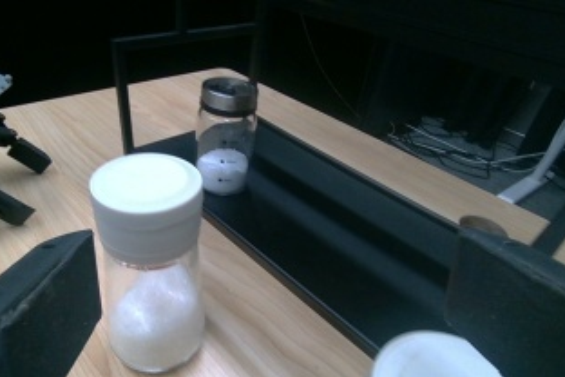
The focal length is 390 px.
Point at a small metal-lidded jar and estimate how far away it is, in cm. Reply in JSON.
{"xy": [225, 136], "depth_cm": 34.6}
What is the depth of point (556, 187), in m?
1.935
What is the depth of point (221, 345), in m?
0.266
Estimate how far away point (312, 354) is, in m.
0.267
